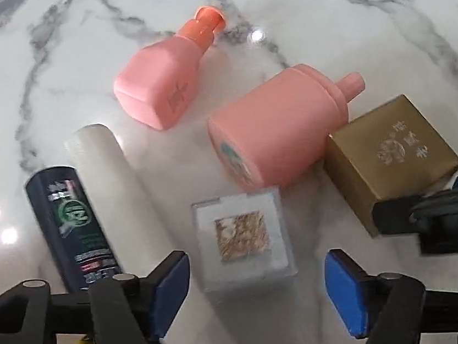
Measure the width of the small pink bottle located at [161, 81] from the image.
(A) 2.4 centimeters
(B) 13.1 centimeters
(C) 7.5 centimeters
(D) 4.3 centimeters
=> D
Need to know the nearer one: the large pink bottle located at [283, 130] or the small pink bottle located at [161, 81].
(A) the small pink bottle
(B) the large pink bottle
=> B
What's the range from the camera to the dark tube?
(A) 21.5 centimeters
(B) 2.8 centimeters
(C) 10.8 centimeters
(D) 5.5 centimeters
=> A
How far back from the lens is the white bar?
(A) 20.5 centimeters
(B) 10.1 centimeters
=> A
